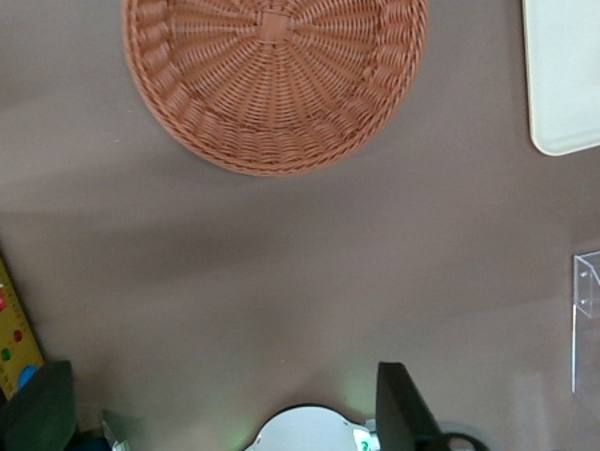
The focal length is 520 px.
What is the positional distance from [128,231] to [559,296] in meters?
0.570

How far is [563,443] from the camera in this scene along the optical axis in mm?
825

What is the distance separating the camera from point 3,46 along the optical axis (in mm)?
509

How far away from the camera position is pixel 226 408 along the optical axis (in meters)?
0.721

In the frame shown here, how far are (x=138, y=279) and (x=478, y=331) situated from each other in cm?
45.7

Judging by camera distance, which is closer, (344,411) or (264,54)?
(264,54)

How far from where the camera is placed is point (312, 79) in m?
0.552

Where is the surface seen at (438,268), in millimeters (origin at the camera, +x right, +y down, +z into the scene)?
(176, 55, 678)

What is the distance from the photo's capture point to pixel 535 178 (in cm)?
64.6

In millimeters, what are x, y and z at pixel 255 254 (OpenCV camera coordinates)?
(-56, 35, 637)

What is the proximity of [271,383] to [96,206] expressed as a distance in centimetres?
33.4

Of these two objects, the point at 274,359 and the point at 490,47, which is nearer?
the point at 490,47

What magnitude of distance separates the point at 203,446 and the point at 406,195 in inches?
17.87

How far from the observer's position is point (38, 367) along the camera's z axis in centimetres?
62.7

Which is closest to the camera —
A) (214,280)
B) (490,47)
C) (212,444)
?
(490,47)

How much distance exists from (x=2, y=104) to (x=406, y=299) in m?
0.535

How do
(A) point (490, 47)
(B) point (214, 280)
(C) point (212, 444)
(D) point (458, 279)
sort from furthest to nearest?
(C) point (212, 444) > (D) point (458, 279) > (B) point (214, 280) > (A) point (490, 47)

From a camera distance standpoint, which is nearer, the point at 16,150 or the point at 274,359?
the point at 16,150

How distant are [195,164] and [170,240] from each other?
100 millimetres

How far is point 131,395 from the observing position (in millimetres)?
694

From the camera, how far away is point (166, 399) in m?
0.703

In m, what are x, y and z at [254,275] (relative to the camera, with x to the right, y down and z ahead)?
(-0.058, 0.062, 0.648)

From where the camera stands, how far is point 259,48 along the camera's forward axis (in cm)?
53.4
